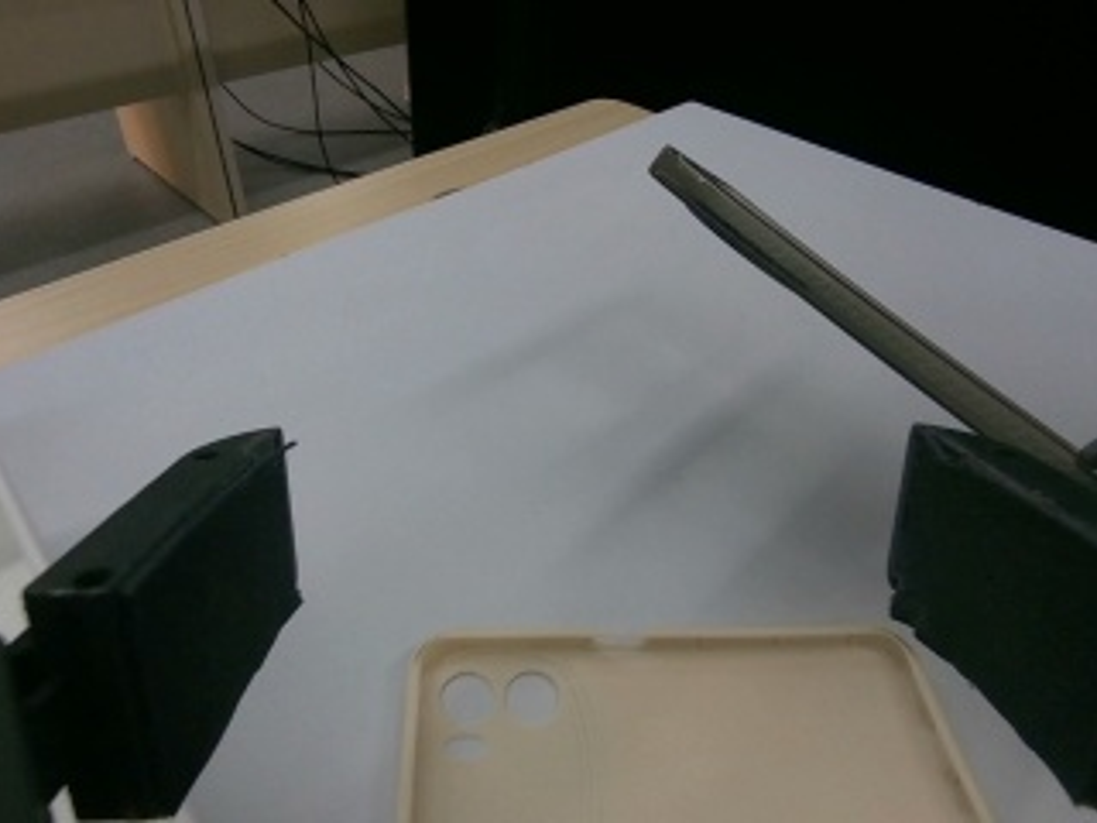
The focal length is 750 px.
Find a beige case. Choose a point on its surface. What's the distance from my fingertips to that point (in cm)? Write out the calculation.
Where the fingertips would meet: at (596, 461), depth ≈ 11.4 cm
Beige case: at (738, 728), depth ≈ 23.4 cm
Ahead = object depth - fingertip depth = 23.4 - 11.4 = 12.0 cm
Right of the fingertips ≈ 5.5 cm
Down from the fingertips ≈ 9.2 cm
Distance = √(ahead² + right² + down²) = √(12.0² + 5.5² + 9.2²) = 16.1 cm
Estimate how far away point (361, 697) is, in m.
0.24
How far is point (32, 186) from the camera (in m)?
1.89
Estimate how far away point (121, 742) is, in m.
0.07
